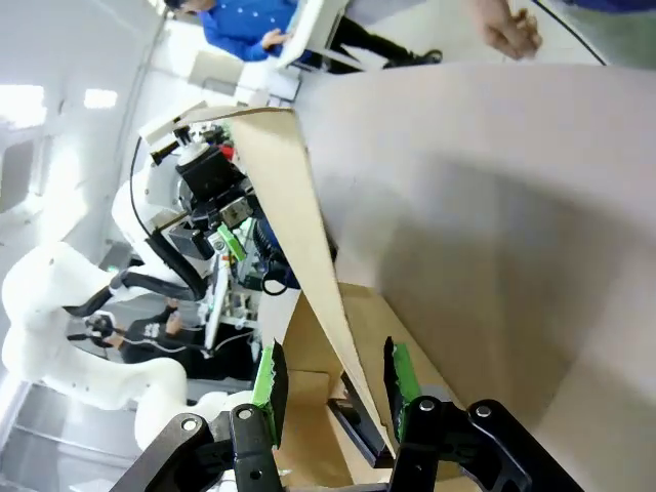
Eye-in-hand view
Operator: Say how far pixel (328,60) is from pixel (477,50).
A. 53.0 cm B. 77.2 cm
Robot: B
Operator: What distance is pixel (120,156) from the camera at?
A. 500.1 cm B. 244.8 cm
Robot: A
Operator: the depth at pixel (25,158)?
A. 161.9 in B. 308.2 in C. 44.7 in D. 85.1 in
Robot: D
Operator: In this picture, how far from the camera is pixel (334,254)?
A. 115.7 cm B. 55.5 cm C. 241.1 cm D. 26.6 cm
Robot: B
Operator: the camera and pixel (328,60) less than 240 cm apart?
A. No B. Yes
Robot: B
